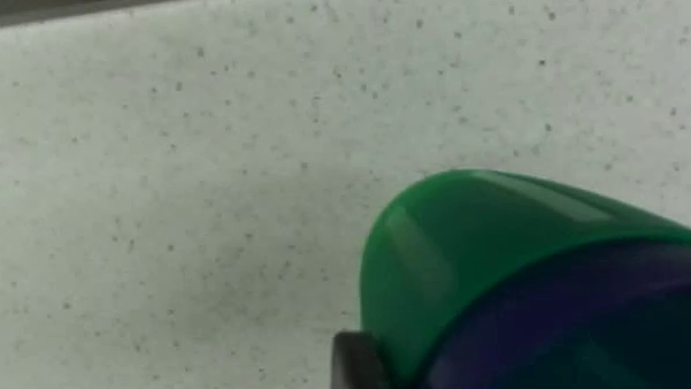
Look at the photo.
Next: the green cup at pixel (463, 224) or the spot at pixel (162, 50), which is closer to the camera?
1) the green cup at pixel (463, 224)
2) the spot at pixel (162, 50)
1)
Is the spot at pixel (135, 387) out past 220 mm from the camera?
1) No
2) Yes
2)
Is the spot at pixel (7, 363) less than 700 mm out from the lens?
1) Yes
2) No
1)
How far off is the spot at pixel (352, 111) from whoever took this picture?
1) 139 mm
2) 1147 mm
3) 567 mm
4) 280 mm
4)
What's the distance from my viewpoint to the spot at pixel (284, 104)?
1) 547 mm
2) 72 mm
3) 141 mm
4) 278 mm
4)
Estimate the distance from the camera to the spot at pixel (467, 166).
1) 564 mm
2) 149 mm
3) 290 mm
4) 76 mm
3)
What is the depth value of the spot at pixel (233, 349)?
1) 589 mm
2) 2120 mm
3) 1117 mm
4) 310 mm
4)
